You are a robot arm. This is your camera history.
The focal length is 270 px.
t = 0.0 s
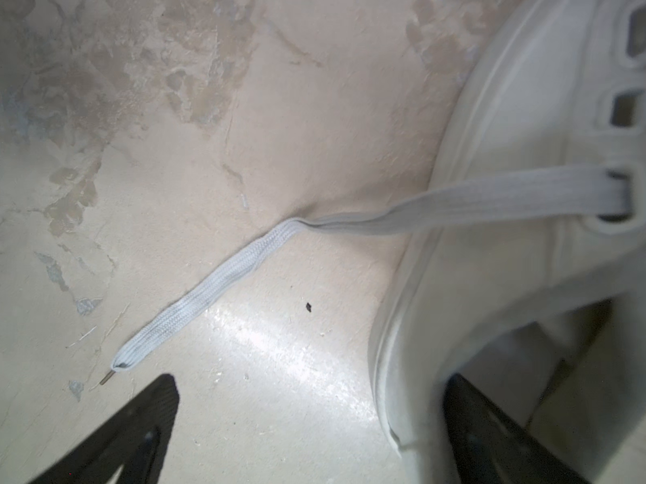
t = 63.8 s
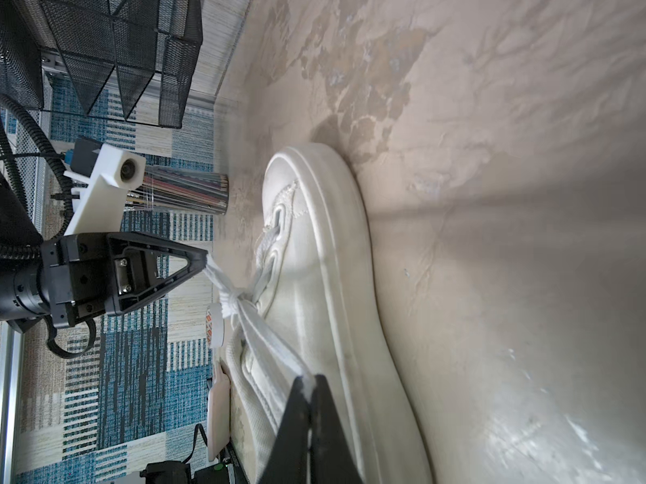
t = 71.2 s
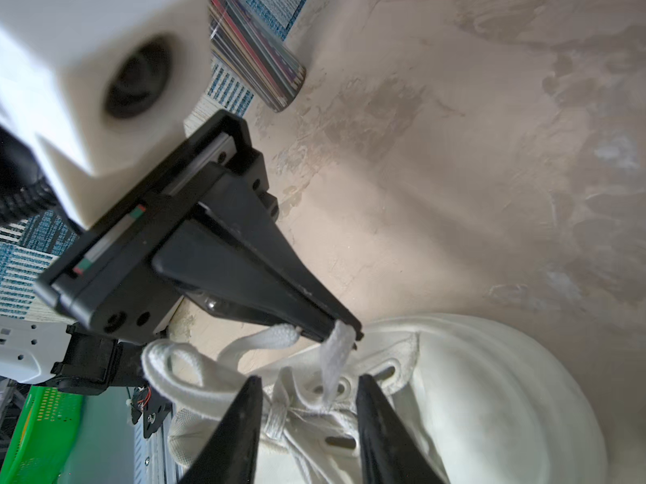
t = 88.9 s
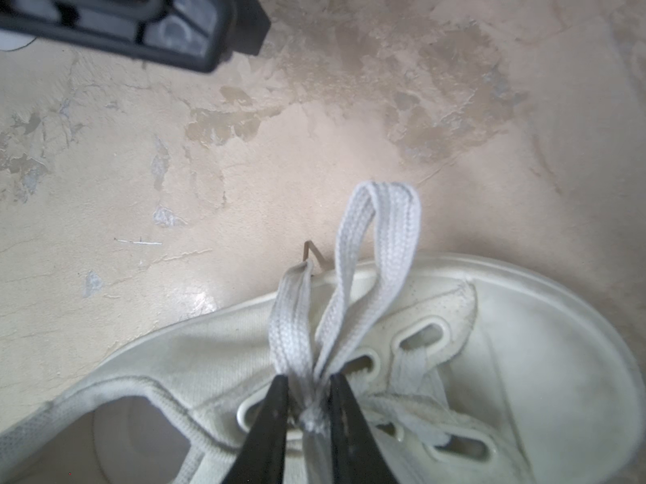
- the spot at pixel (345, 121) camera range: 179mm.
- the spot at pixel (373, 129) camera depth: 175mm.
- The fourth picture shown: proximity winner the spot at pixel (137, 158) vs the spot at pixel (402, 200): The spot at pixel (402, 200).
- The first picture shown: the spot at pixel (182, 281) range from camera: 191mm.
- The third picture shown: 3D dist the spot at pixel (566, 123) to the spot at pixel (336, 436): 217mm.
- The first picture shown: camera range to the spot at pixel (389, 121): 155mm.
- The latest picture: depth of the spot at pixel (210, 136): 193mm.
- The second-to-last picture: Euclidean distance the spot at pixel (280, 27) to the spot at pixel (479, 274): 648mm.
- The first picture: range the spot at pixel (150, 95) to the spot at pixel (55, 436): 285mm.
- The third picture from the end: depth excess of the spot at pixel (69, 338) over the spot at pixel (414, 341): 443mm.
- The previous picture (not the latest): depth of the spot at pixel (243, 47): 369mm.
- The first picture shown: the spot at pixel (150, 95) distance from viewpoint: 181mm.
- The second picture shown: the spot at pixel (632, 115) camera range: 89mm.
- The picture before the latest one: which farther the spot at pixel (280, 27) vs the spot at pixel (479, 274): The spot at pixel (280, 27).
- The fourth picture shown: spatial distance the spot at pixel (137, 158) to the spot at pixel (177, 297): 106mm.
